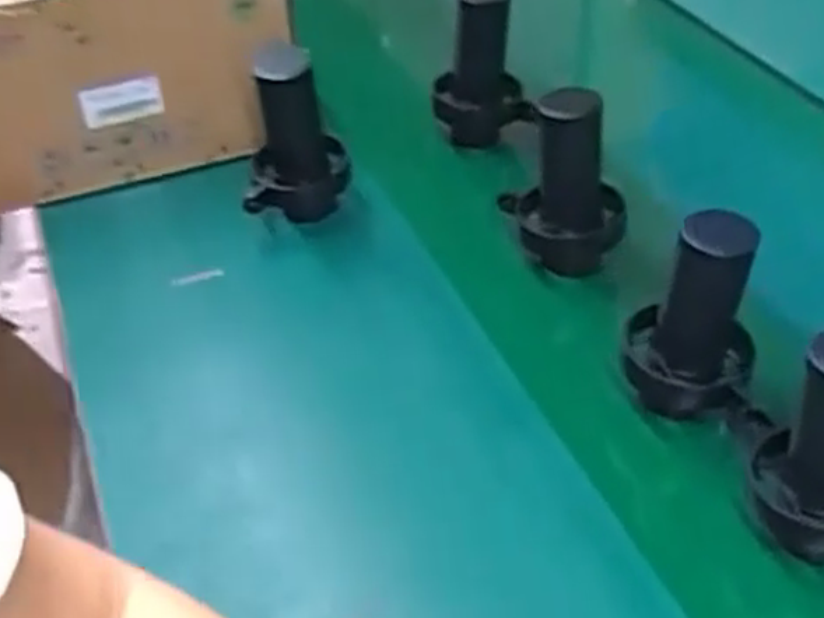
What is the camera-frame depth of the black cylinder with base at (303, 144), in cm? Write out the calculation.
Edges: (305, 51), (293, 223)
Actual size parallel to the image plane ~ 16.4 cm
Apparent size = sqrt((305 - 293)**2 + (223 - 51)**2) = 172 px
Focal length ~ 1030 px
Depth = focal length * actual size / apparent size = 1030 * 16.4 / 172 = 98.2 cm
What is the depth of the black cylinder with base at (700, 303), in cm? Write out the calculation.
Edges: (694, 211), (688, 422)
Actual size parallel to the image plane ~ 15.9 cm
Apparent size = sqrt((694 - 688)**2 + (422 - 211)**2) = 211 px
Depth = focal length * actual size / apparent size = 1030 * 15.9 / 211 = 77.6 cm
